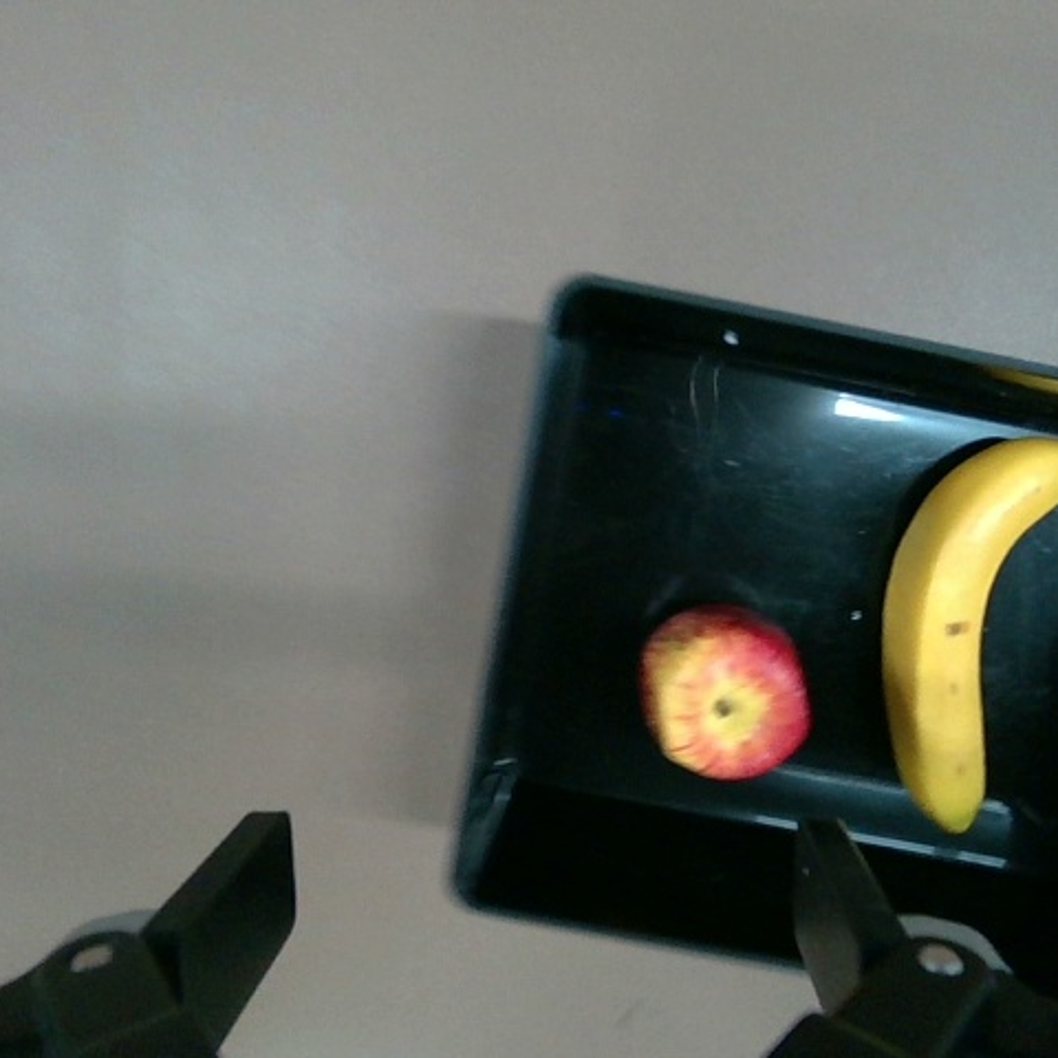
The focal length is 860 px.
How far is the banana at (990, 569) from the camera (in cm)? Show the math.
True span ≈ 16.0 cm
Opposite edges: (897, 765), (1052, 439)
Apparent span = √((1052 − 897)² + (765 − 439)²) = 361 px
Depth = focal length × true span / apparent span = 860 × 16.0 / 361 = 38.1 cm
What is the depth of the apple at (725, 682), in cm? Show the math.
True span ≈ 7.3 cm
Opposite edges: (725, 605), (725, 779)
Apparent span = 779 − 605 = 174 px
Depth = focal length × true span / apparent span = 860 × 7.3 / 174 = 36.1 cm
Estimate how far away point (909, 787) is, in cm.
39.5
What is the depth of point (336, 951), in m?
0.442
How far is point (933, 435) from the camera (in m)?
0.390
